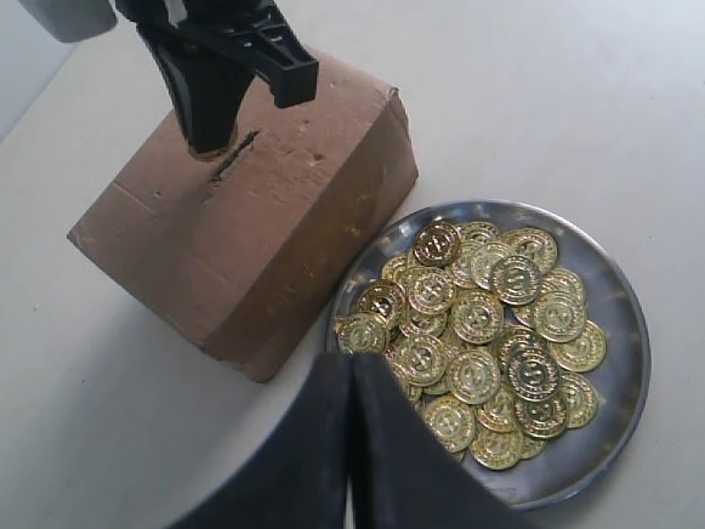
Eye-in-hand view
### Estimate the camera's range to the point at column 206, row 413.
43.5 centimetres

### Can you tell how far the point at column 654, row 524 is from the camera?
34.3 centimetres

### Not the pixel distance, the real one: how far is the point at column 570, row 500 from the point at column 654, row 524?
4.4 centimetres

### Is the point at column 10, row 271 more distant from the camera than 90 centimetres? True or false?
false

